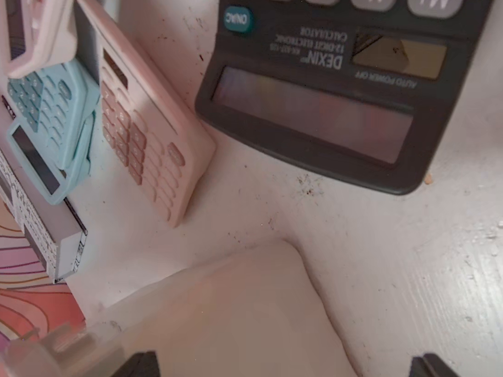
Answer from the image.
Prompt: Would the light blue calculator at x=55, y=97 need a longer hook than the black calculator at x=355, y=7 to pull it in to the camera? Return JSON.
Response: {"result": "yes"}

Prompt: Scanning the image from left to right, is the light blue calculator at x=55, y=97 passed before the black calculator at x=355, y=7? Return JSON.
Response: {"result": "yes"}

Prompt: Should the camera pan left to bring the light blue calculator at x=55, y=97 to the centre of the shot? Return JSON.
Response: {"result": "yes"}

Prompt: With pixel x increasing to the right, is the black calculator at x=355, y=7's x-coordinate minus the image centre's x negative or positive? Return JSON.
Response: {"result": "positive"}

